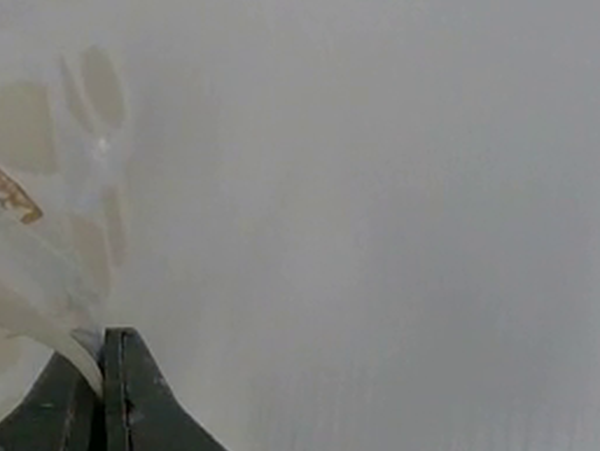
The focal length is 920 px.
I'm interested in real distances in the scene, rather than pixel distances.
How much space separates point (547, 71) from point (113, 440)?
0.845 ft

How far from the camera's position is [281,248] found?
0.31 meters

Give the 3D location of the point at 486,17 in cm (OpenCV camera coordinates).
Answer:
(6.2, -7.1, 32.8)

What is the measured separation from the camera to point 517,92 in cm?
32.1

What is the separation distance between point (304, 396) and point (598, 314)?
94mm

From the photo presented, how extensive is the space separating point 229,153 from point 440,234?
74 mm

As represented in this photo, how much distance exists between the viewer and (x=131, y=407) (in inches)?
4.27

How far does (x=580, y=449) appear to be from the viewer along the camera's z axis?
0.29 metres

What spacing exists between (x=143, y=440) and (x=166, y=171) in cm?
22.1

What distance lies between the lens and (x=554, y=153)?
1.038 ft

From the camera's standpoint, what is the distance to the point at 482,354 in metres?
0.30

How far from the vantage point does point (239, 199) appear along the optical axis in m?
0.31

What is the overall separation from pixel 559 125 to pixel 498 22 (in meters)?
0.04

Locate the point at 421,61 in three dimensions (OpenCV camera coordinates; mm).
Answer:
(40, -56, 324)

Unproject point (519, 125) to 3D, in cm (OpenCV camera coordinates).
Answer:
(7.0, -3.3, 31.9)

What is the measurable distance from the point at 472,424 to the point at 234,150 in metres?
0.12

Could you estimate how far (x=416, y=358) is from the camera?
0.983 feet

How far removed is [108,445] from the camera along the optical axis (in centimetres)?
9.7
